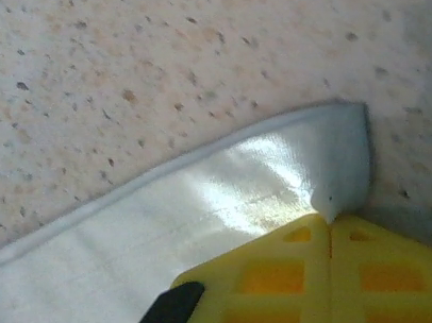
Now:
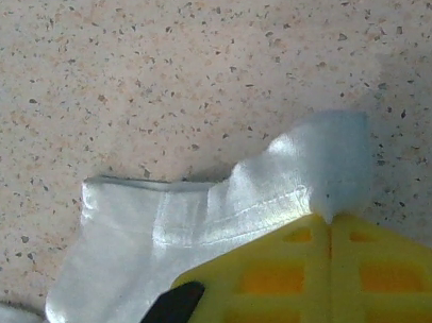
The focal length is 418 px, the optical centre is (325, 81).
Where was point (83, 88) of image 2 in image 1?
[99, 75]
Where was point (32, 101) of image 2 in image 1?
[21, 86]
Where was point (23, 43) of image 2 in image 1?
out of view
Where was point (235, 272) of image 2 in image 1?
on the gripper
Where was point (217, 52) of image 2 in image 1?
[350, 35]
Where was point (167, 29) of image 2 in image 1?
out of view
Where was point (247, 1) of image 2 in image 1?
out of view
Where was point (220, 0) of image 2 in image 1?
out of view
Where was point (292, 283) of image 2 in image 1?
on the gripper
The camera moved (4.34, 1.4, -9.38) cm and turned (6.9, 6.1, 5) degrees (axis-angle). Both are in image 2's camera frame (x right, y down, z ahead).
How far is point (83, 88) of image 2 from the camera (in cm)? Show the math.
In image 1: (99, 75)
Lens distortion: small
Without the rotation = (99, 75) rotated by (-6.9, -6.1, -5) degrees = (38, 150)
Shift in y = 150 - 88 = 62 px
Pixels from centre = 150 - 81 = 69 px
Depth = (focal length * move down - pixels from centre * move ahead) / shift = (418 * 1.4 - 69 * (-9.38)) / 62 = (585.2 - (-647.22)) / 62 = 1232.42 / 62 = 19.9 cm
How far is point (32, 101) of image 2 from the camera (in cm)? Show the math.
In image 1: (21, 86)
Lens distortion: small
Without the rotation = (21, 86) rotated by (-6.9, -6.1, -5) degrees = (-54, 171)
Shift in x = -54 - 32 = -86 px
Pixels from centre = -54 - 325 = -379 px
Depth = (focal length * move right - pixels from centre * move ahead) / shift = (418 * 4.34 - (-379) * (-9.38)) / (-86) = (1814.12 - 3555.02) / (-86) = -1740.9 / (-86) = 20.2 cm
